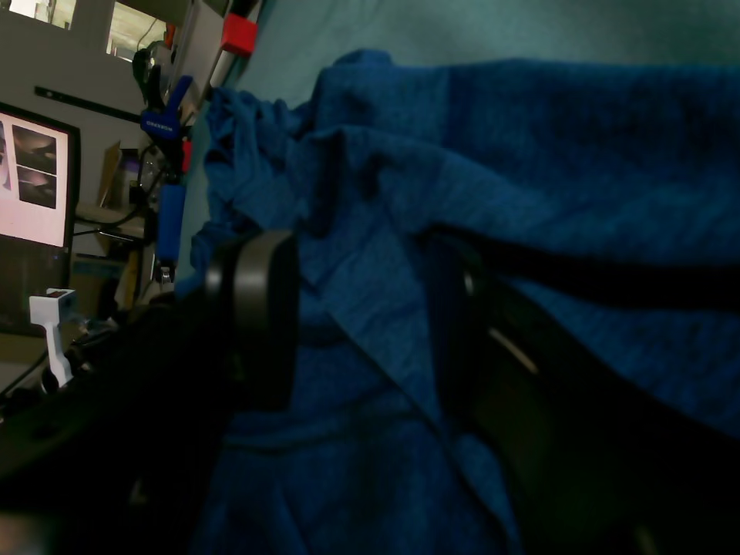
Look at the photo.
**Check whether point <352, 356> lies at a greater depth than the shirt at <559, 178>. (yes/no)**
yes

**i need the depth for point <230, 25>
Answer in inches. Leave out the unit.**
17.9

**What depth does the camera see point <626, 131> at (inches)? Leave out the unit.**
4.1

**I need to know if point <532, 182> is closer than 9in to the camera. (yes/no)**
yes

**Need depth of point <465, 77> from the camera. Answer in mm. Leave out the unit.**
146

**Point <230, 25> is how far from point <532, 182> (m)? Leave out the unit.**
0.458

